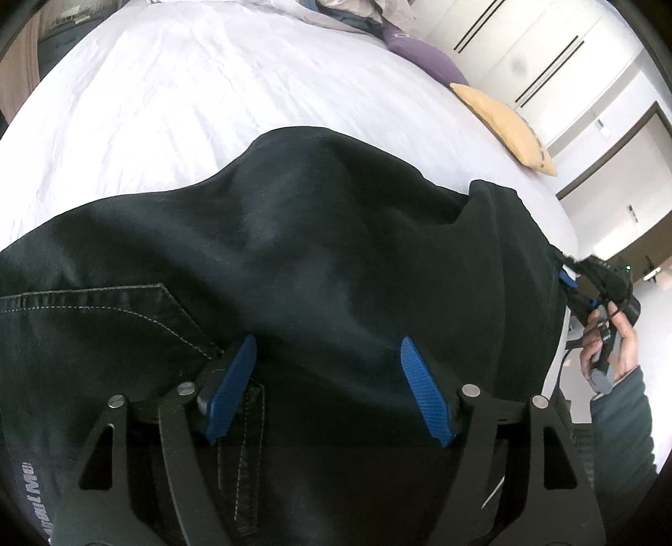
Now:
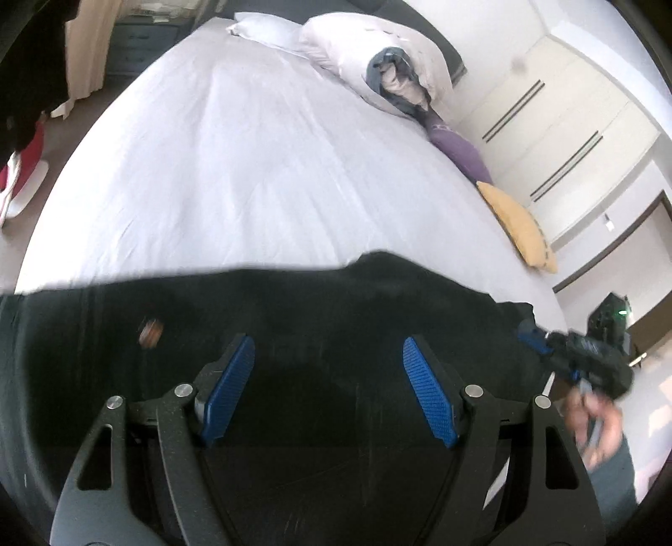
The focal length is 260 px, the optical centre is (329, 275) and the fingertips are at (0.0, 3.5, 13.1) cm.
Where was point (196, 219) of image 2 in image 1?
[56, 179]
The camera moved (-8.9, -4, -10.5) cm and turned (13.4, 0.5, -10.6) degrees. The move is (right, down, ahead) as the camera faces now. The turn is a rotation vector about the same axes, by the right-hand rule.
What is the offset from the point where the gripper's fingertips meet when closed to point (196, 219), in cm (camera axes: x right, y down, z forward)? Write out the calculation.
Same point in image 1: (56, 179)
Lens distortion: too large to triangulate
Estimated depth ≈ 24.1 cm
Right of the camera ≈ -13.9 cm
Down from the camera ≈ -5.8 cm
Offset = (right, down, depth) - fingertips = (-13.9, -5.8, 24.1) - (0.0, 3.5, 13.1) = (-13.9, -9.3, 11.0) cm
Between the fingers? no
